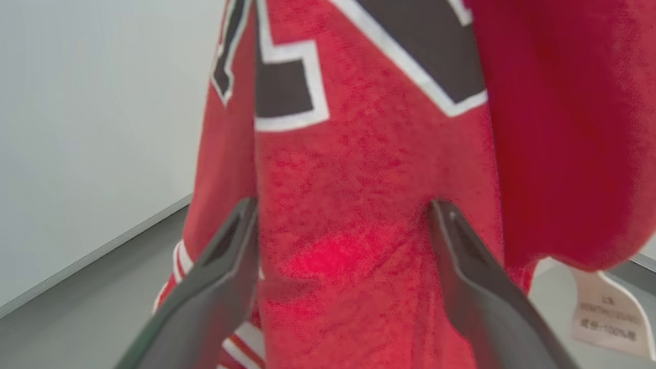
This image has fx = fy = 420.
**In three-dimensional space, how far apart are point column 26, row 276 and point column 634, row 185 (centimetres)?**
I'd say 67.3 cm.

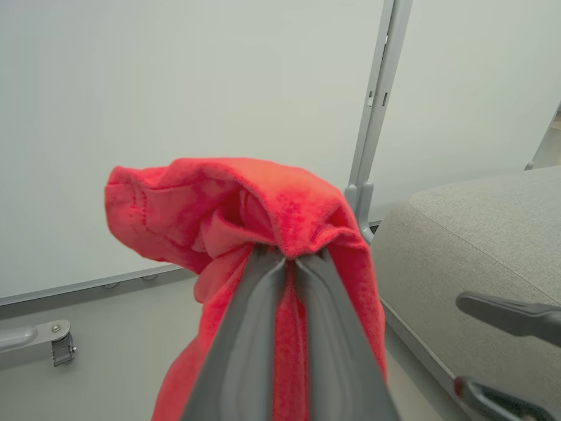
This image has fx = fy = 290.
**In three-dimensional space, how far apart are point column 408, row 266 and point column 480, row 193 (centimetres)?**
I'd say 21.6 cm.

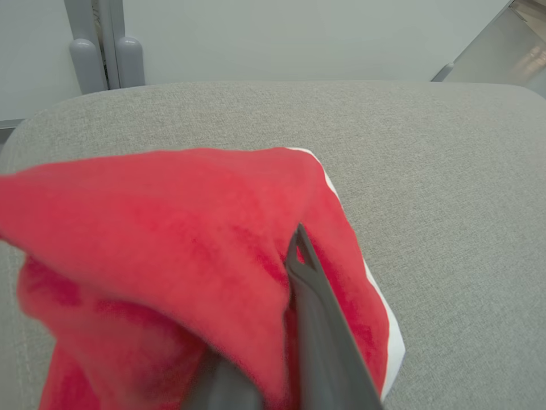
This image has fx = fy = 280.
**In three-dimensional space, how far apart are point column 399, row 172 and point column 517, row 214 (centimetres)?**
I'd say 16.7 cm.

